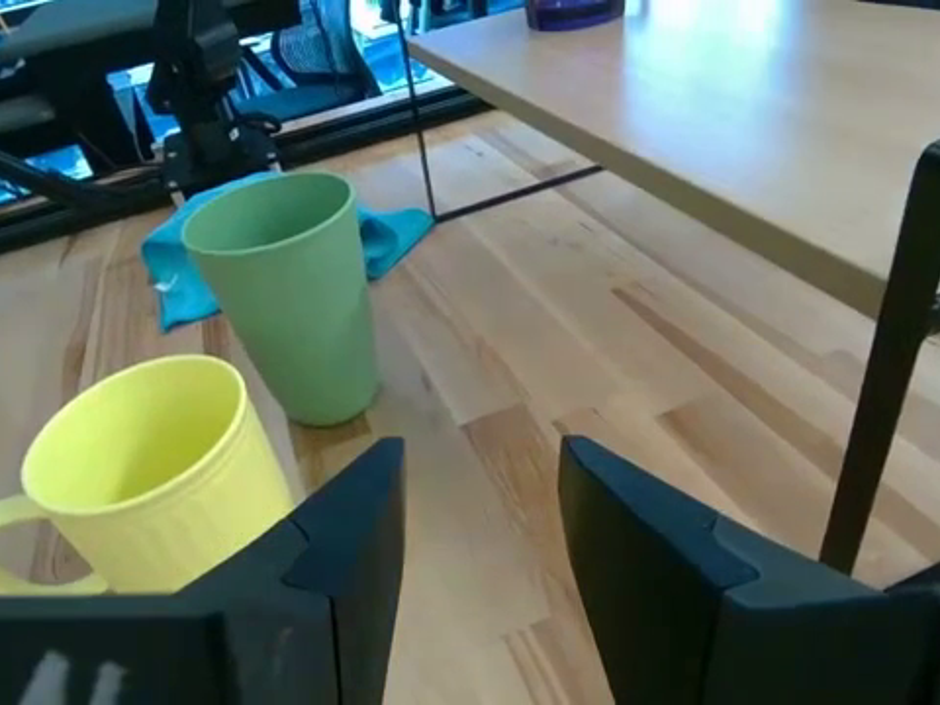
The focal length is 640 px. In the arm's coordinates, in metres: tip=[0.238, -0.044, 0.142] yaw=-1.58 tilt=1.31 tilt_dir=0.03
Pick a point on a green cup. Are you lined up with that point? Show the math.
Green cup: at (292, 294)
Where the gripper would land if lowered vertically: below the image
Error right in the image: about -0.086 m
Error up in the image: about 0.177 m
Image right, in the arm's axes = (cos(yaw), sin(yaw)) = (cos(-1.58), sin(-1.58)) = (-0.009, -1.000)
Image up, in the arm's axes = (-sin(yaw), cos(yaw)) = (1.000, -0.009)
Move = error right * image right + error up * image up = -0.086 * (-0.009, -1.000) + 0.177 * (1.000, -0.009) = (0.178, 0.084) m
Goal = tip + move = (0.238, -0.044) + (0.178, 0.084) = (0.416, 0.040) m
Distance to move = sqrt(0.178^2 + 0.084^2) = 0.197 m
Lined up (within 0.02 m)? 0.197 >= 0.02, so no
